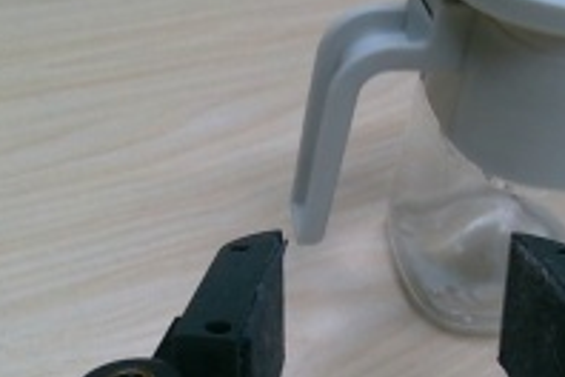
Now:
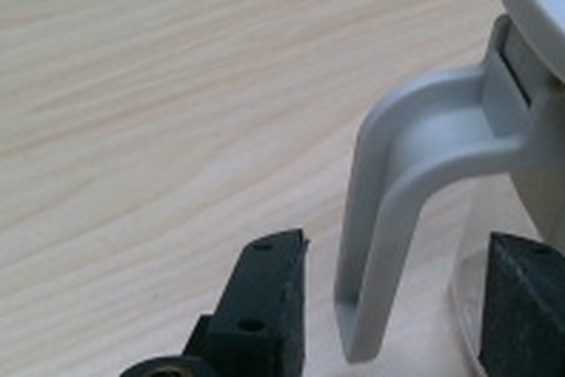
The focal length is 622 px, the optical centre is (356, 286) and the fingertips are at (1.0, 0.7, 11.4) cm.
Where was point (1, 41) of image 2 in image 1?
[22, 13]
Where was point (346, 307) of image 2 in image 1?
[298, 206]
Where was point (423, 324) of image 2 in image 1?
[361, 244]
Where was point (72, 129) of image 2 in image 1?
[81, 83]
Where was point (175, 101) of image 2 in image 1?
[171, 71]
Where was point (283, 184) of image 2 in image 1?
[257, 138]
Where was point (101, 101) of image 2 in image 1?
[107, 65]
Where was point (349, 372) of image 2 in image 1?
[297, 253]
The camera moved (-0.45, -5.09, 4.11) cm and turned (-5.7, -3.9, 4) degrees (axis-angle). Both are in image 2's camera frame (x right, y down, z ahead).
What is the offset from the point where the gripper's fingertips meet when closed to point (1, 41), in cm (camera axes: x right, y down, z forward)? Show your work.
Same point in image 1: (22, 13)
Lens distortion: small
With the camera's turn undone = (22, 13) rotated by (5.7, 3.9, -4) degrees = (40, -30)
Parallax in y = -30 − 41 = -71 px
Pixels from centre = -30 − 286 = -316 px
Depth = (focal length × move down − pixels from centre × move ahead) ÷ parallax = (622 × (-5.09) − (-316) × 4.11) ÷ (-71) = (-3165.98 − (-1298.76)) ÷ (-71) = -1867.22 ÷ (-71) = 26.3 cm
Right of the camera ≈ -15.2 cm
Down from the camera ≈ -10.5 cm
Offset = (right, down, depth) − fingertips = (-15.2, -10.5, 26.3) − (1.0, 0.7, 11.4) = (-16.2, -11.2, 14.9) cm
Is that point where the fingertips would close? no
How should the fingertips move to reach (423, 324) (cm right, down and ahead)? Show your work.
Same point in image 1: (361, 244)
Lens distortion: small
With the camera's turn undone = (361, 244) rotated by (5.7, 3.9, -4) degrees = (399, 179)
Parallax in y = 179 − 324 = -145 px
Pixels from centre = 179 − 286 = -107 px
Depth = (focal length × move down − pixels from centre × move ahead) ÷ parallax = (622 × (-5.09) − (-107) × 4.11) ÷ (-145) = (-3165.98 − (-439.77)) ÷ (-145) = -2726.21 ÷ (-145) = 18.8 cm
Right of the camera = (x − centre x) × depth ÷ focal length = (423 − 356) × 18.8 ÷ 622 = 2.0 cm
Down from the camera = (y − centre y) × depth ÷ focal length = (324 − 286) × 18.8 ÷ 622 = 1.1 cm
Offset = (right, down, depth) − fingertips = (2.0, 1.1, 18.8) − (1.0, 0.7, 11.4) = (1.0, 0.4, 7.4) cm
Is that point where the fingertips would close? no
